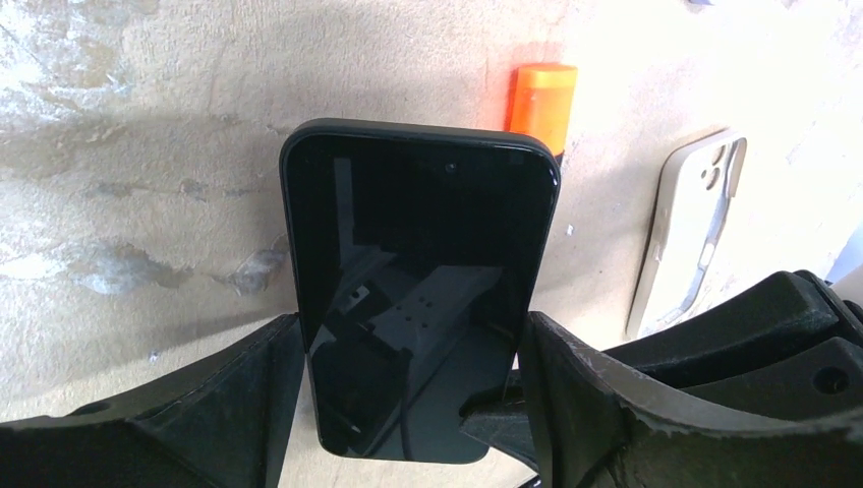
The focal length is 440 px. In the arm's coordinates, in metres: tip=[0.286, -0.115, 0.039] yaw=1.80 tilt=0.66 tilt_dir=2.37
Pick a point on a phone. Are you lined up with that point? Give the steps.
Phone: at (419, 295)
Spot straight below the gripper: (415, 322)
Error right in the picture: about -0.002 m
Error up in the picture: about 0.016 m
Picture right, in the arm's axes = (cos(yaw), sin(yaw)) = (cos(1.80), sin(1.80)) = (-0.227, 0.974)
Picture up, in the arm's axes = (-sin(yaw), cos(yaw)) = (-0.974, -0.227)
Move = error right * picture right + error up * picture up = -0.002 * (-0.227, 0.974) + 0.016 * (-0.974, -0.227) = (-0.015, -0.006) m
Goal = tip + move = (0.286, -0.115) + (-0.015, -0.006) = (0.271, -0.121) m
Length of the move = sqrt((-0.015)^2 + (-0.006)^2) = 0.016 m
Lined up (within 0.02 m)? 0.016 < 0.02, so yes
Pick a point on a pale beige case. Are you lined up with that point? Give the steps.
Pale beige case: at (692, 229)
Spot straight below the gripper: (415, 322)
Error right in the picture: about 0.249 m
Error up in the picture: about -0.042 m, ignoring height (the point only appears above the landing spot because of the viewpoint)
Picture right, in the arm's axes = (cos(yaw), sin(yaw)) = (cos(1.80), sin(1.80)) = (-0.227, 0.974)
Picture up, in the arm's axes = (-sin(yaw), cos(yaw)) = (-0.974, -0.227)
Move = error right * picture right + error up * picture up = 0.249 * (-0.227, 0.974) + (-0.042) * (-0.974, -0.227) = (-0.016, 0.252) m
Goal = tip + move = (0.286, -0.115) + (-0.016, 0.252) = (0.270, 0.137) m
Length of the move = sqrt((-0.016)^2 + 0.252^2) = 0.253 m
Lined up (within 0.02 m)? 0.253 >= 0.02, so no
